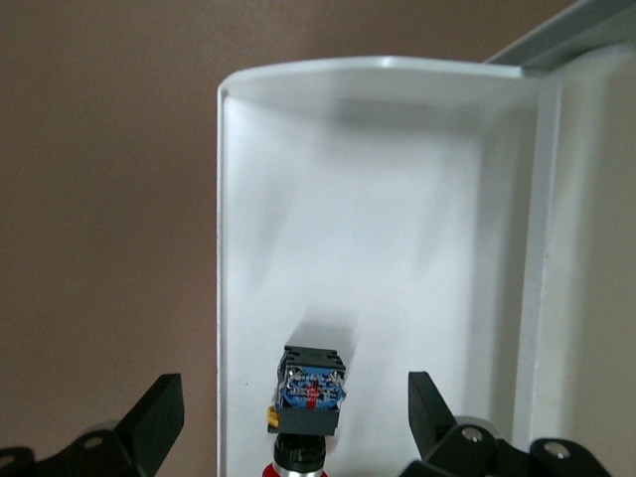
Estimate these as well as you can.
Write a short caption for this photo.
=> Gripper above an electrical part in a white bin
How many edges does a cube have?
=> Twelve edges
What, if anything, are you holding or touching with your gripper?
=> Nothing can be seen held between the gripper's open fingers.
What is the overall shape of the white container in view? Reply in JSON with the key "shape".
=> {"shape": "rectangular with rounded corners"}
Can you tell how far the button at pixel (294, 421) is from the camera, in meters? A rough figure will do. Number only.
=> 0.21
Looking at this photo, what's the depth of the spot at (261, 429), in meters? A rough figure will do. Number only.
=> 0.25
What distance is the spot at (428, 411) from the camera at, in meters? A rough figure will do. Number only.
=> 0.12
